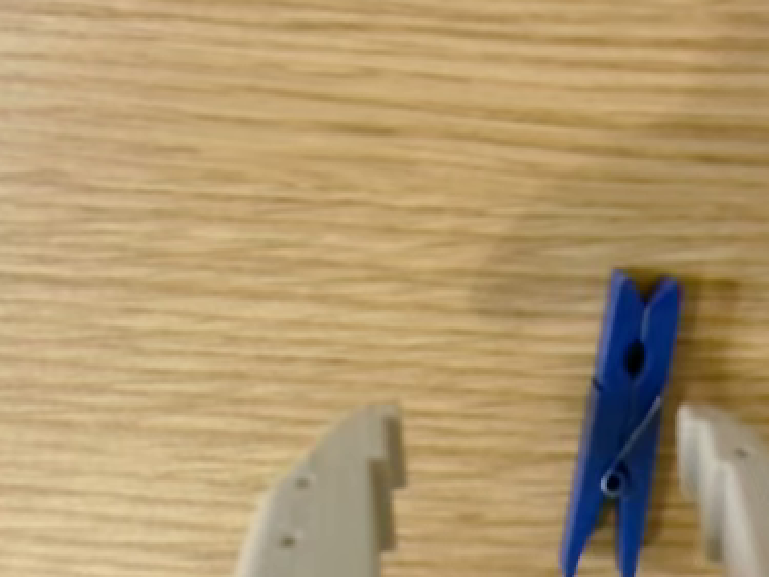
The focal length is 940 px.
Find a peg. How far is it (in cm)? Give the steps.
Position in the image: (622, 421)
Opposite edges: (583, 421), (660, 435)
Span in the image = √((660 - 583)² + (435 - 421)²) = 78 px
Physical span ≈ 1.1 cm
Depth = focal length · physical span / span in the image = 940 · 1.1 / 78 = 13.3 cm
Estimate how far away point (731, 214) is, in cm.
12.6
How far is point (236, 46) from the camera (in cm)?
12.3
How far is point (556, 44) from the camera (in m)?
0.12
